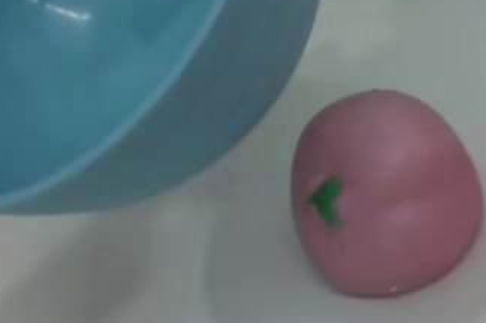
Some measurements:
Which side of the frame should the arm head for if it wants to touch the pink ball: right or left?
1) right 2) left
1
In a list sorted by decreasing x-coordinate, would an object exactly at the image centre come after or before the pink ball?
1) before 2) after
2
